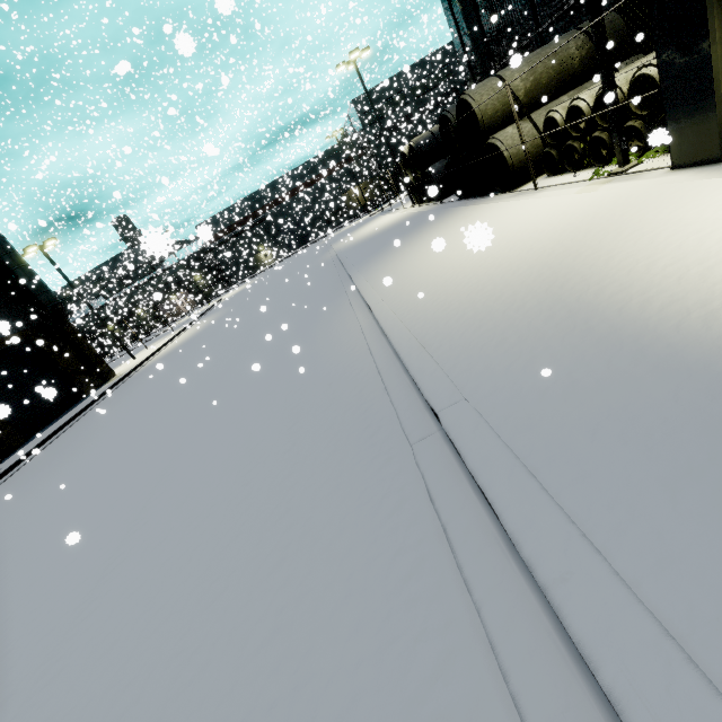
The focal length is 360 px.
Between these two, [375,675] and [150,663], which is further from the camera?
[150,663]

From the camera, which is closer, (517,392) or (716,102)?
(517,392)

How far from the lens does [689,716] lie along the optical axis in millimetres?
1354

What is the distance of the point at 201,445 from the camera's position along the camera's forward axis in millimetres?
6984

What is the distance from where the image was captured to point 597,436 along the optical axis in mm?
2625

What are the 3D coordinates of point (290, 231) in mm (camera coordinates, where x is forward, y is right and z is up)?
(62094, -12128, 22218)

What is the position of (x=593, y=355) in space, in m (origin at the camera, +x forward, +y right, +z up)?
(3.35, 2.16, 0.05)

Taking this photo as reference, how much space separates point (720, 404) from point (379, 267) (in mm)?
10447

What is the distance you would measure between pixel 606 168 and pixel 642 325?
8.59 m

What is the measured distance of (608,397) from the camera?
2848 mm

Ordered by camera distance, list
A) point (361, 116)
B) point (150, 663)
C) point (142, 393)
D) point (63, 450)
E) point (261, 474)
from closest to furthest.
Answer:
point (150, 663), point (261, 474), point (63, 450), point (142, 393), point (361, 116)

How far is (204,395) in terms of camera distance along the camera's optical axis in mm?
10055

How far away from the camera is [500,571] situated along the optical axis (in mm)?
2324

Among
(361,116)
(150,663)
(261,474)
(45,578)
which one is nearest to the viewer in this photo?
(150,663)

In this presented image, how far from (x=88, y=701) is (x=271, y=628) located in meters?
1.86

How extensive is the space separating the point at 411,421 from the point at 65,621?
4.74 metres

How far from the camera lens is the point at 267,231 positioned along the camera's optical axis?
6131 cm

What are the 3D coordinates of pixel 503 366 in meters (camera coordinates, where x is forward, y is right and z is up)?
(3.90, 1.54, -0.05)

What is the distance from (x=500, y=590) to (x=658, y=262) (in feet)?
13.5

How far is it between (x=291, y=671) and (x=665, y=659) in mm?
2212

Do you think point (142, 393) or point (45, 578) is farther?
point (142, 393)

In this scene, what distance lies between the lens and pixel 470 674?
2.03 metres

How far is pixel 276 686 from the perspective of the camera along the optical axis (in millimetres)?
2482
